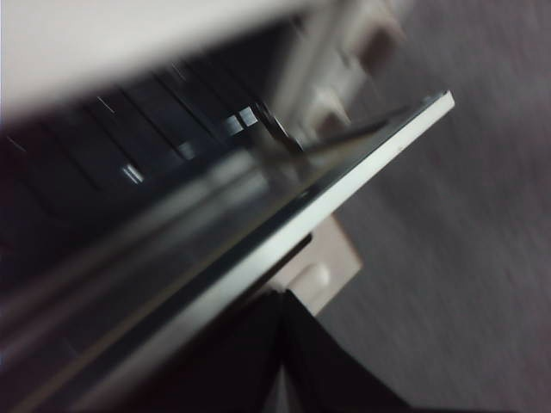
Query: How should I move, left or right, to get my gripper in line with the white strip at (211, 303)?
Result: I'm going with left.
